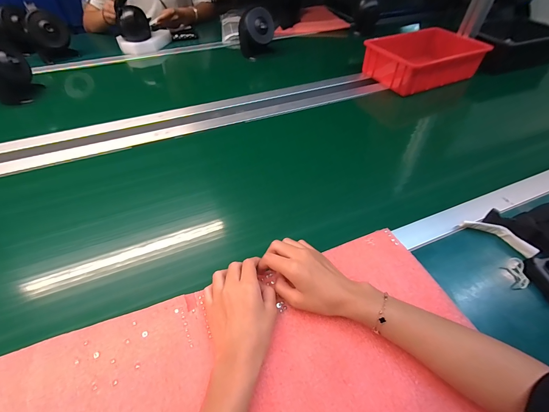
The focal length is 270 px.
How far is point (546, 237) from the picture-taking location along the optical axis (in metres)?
0.374

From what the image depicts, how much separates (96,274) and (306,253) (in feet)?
0.988

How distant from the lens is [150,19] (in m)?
0.985

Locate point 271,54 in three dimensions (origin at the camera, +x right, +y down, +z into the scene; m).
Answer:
(-0.010, -0.561, 0.983)

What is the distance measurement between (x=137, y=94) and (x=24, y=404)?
47.92 inches

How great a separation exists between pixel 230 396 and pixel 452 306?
282mm

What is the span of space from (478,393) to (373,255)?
6.88 inches

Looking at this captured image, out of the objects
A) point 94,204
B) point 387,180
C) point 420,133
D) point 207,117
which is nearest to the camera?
point 207,117

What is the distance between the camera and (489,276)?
1.220ft

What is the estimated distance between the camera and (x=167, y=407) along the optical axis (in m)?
0.270

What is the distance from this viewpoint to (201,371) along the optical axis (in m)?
0.289

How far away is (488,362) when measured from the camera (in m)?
0.250

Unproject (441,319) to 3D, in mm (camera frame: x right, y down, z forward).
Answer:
(180, 123, 288)

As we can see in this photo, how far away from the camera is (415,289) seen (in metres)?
0.347

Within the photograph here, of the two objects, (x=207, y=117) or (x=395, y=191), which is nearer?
(x=207, y=117)

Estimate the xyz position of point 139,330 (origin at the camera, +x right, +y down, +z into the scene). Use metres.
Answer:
(-0.161, 0.148, 0.317)

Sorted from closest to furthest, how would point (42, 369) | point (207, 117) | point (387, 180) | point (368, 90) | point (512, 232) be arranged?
point (42, 369), point (512, 232), point (207, 117), point (368, 90), point (387, 180)

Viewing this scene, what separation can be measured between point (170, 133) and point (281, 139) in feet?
1.830

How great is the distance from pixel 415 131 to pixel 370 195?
0.326 m

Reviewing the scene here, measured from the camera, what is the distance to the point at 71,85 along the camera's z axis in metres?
0.968

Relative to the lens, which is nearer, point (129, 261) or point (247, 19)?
point (129, 261)

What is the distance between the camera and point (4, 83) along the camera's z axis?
674 millimetres
